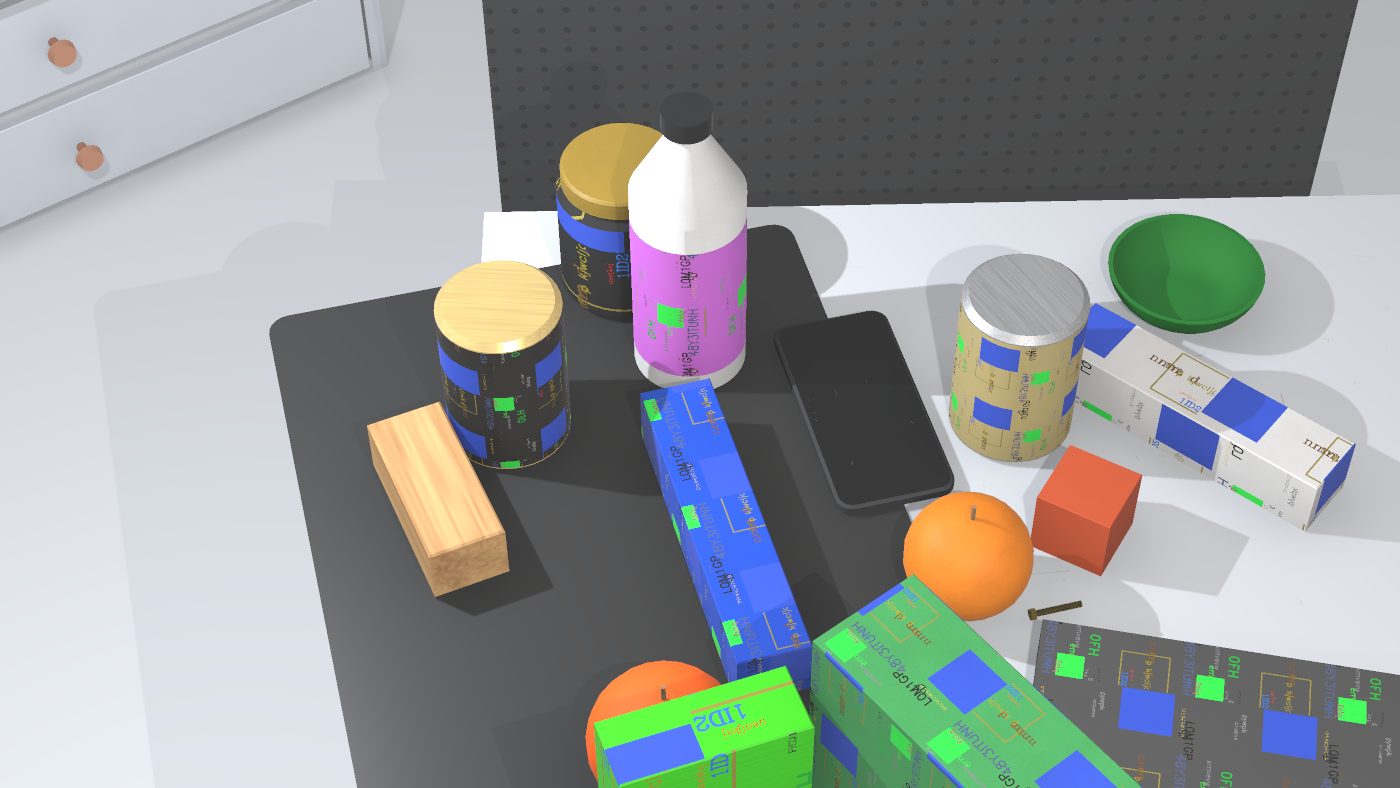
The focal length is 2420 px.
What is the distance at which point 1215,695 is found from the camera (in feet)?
4.264

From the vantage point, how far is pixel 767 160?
1.866 metres

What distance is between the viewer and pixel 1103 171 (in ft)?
6.175

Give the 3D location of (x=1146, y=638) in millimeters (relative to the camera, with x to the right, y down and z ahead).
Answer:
(245, 134, 1325)

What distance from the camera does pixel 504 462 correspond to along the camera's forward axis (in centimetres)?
143.6

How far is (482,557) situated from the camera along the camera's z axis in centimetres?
137.4

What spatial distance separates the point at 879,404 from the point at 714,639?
0.199 m

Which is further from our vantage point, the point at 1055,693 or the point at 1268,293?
the point at 1268,293

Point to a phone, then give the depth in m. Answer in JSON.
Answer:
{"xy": [863, 413], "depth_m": 1.462}

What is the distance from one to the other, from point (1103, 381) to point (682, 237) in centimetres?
27.3

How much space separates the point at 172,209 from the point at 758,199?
849 millimetres

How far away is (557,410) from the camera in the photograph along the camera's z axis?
1.427 m

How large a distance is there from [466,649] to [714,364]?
0.242m

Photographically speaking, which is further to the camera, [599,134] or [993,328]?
[599,134]

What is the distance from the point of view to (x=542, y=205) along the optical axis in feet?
6.223

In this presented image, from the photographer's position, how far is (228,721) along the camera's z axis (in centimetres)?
207.9

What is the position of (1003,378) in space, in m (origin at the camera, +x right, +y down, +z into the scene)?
(0.175, -0.009, 1.391)

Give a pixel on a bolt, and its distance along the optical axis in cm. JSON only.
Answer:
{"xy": [1053, 609], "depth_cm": 137.0}

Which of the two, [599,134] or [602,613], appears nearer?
[602,613]
